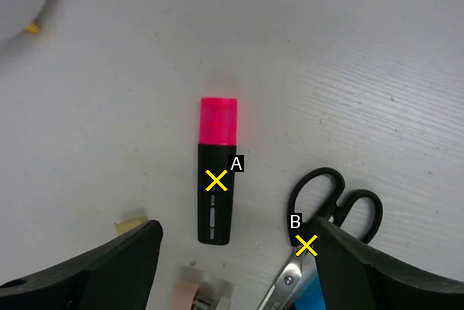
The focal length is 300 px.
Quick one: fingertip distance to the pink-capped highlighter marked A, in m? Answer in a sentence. From the fingertips, the distance to the pink-capped highlighter marked A comes to 0.069 m.
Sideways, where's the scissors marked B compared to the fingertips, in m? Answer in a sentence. The left-right offset of the scissors marked B with respect to the end effector is 0.049 m to the right.
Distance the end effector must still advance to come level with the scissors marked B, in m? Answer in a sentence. The forward offset of the scissors marked B from the gripper's fingertips along the tool axis is 0.026 m.
